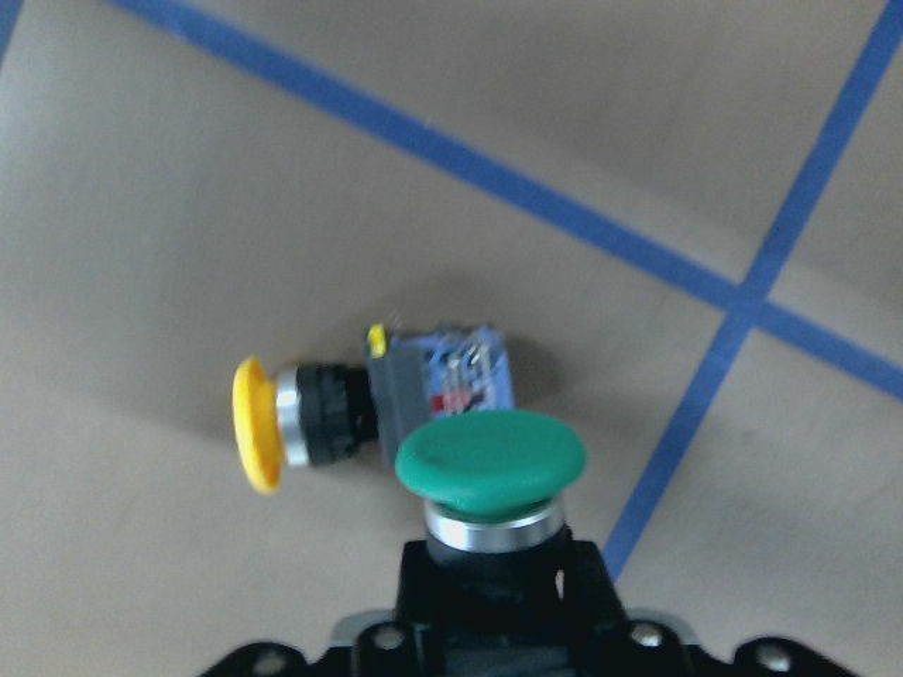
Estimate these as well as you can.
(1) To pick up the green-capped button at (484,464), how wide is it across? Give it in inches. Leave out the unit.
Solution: 1.6
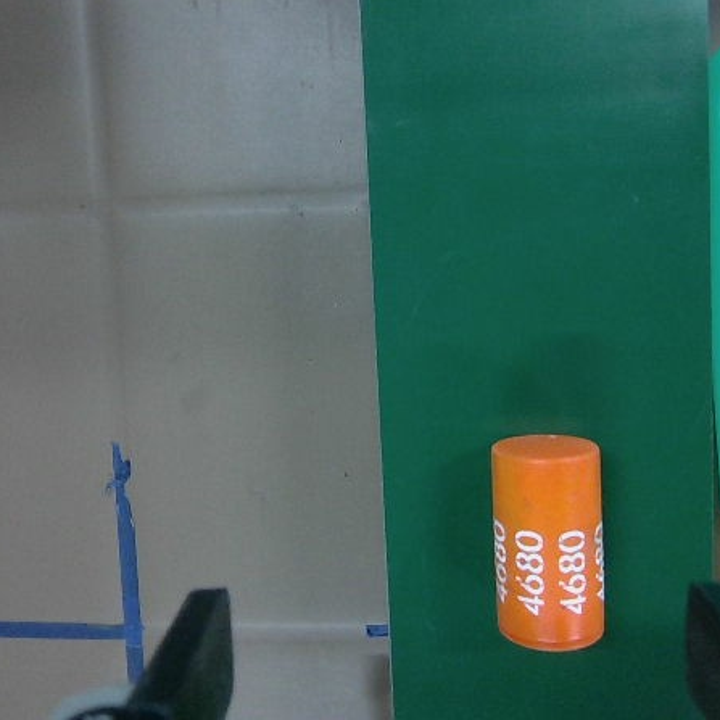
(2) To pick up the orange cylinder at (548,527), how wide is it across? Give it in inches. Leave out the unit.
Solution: 1.8
